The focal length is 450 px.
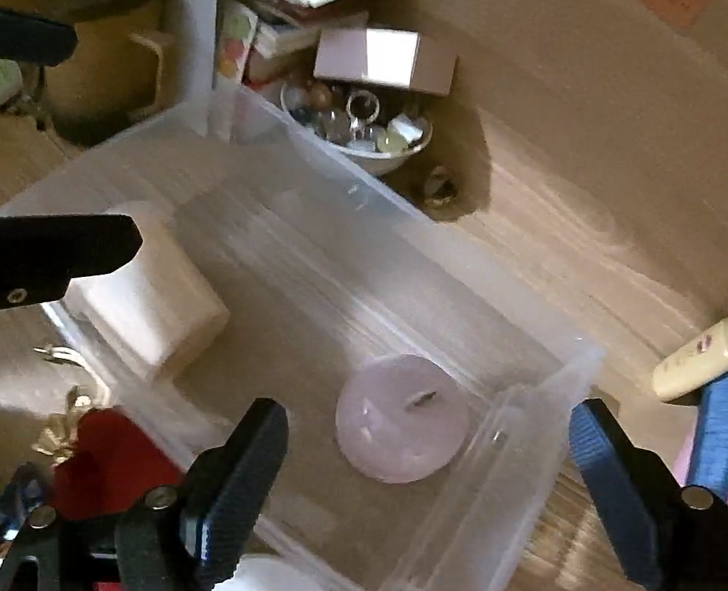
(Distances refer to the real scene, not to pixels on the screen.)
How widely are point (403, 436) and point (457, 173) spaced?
0.748 feet

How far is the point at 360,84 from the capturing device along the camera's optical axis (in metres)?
0.274

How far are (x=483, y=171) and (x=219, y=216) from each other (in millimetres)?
198

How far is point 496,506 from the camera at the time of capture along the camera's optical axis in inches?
7.05

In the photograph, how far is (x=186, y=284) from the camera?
18.6cm

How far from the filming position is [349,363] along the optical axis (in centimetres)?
24.8

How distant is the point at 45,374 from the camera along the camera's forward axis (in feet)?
0.632

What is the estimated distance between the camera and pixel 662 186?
25.1 cm

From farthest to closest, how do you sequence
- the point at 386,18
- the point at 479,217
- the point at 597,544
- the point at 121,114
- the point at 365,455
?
the point at 479,217
the point at 386,18
the point at 121,114
the point at 597,544
the point at 365,455

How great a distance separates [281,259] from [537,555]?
0.762ft

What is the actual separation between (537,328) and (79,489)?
0.231 meters

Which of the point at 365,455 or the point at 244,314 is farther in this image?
the point at 244,314

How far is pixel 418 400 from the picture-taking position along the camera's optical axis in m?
0.199

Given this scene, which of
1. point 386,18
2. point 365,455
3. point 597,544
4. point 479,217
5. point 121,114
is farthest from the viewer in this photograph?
point 479,217

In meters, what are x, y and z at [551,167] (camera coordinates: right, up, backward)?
(0.134, 0.094, -0.297)

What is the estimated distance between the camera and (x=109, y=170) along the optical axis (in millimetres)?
198

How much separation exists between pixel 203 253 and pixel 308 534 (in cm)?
16.8

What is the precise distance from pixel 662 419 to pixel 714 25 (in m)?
0.291

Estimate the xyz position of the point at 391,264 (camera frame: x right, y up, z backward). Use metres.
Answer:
(0.015, 0.017, -0.252)

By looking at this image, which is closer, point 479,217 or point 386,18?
point 386,18

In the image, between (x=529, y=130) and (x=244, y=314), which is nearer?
(x=244, y=314)

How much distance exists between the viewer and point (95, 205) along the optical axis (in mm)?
203

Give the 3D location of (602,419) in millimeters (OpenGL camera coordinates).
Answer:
(54, -29, -91)
